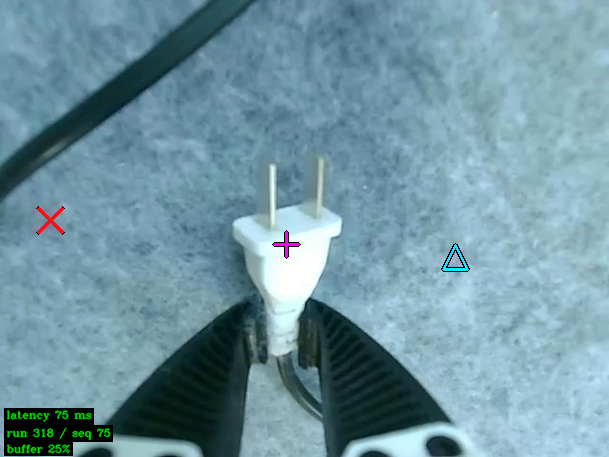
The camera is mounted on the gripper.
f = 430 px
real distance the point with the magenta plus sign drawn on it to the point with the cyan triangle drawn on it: 1.9 inches
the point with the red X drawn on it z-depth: 4.3 inches
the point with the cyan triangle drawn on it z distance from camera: 4.5 inches
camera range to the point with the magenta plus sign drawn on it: 3.8 inches
